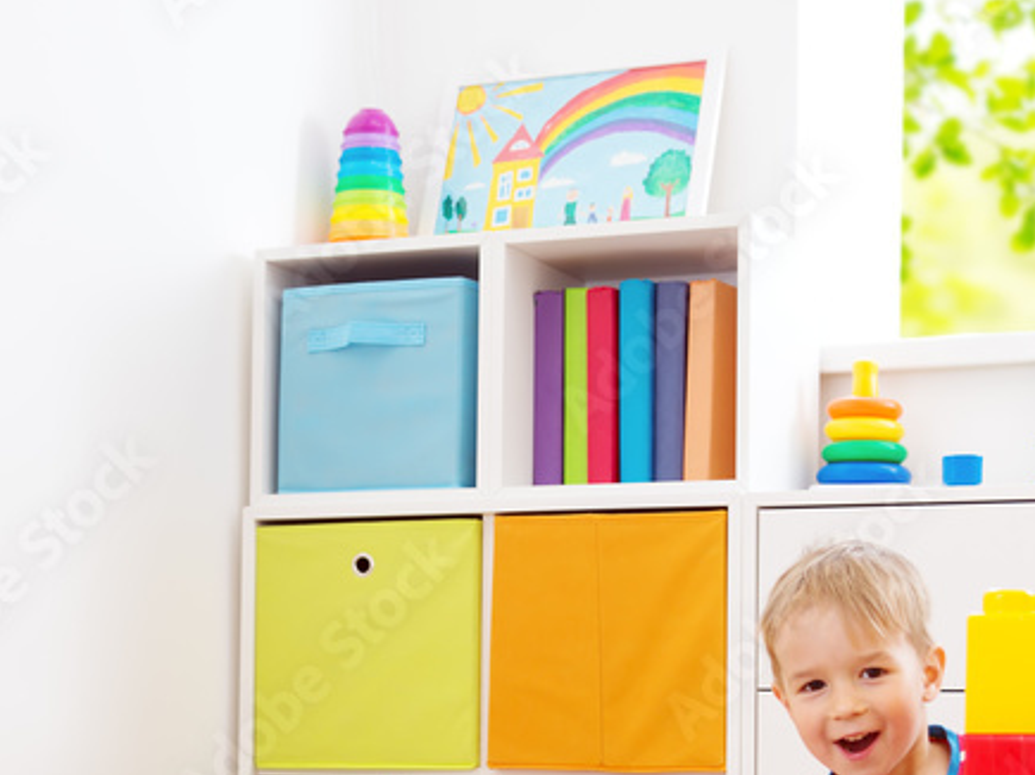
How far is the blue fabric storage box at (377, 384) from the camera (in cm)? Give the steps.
Edges: (377, 280), (377, 489)
Real span ≈ 27.8 cm
Span in the image = 489 - 280 = 209 px
Focal length ≈ 2070 px
Depth = focal length * real span / span in the image = 2070 * 27.8 / 209 = 275.3 cm
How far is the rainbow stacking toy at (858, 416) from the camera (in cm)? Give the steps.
Edges: (862, 360), (862, 484)
Real span ≈ 15.9 cm
Span in the image = 484 - 360 = 124 px
Depth = focal length * real span / span in the image = 2070 * 15.9 / 124 = 265.4 cm
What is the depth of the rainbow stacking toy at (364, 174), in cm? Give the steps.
Edges: (367, 108), (366, 239)
Real span ≈ 18.6 cm
Span in the image = sqrt((367 - 366)^2 + (239 - 108)^2) = 131 px
Depth = focal length * real span / span in the image = 2070 * 18.6 / 131 = 293.9 cm
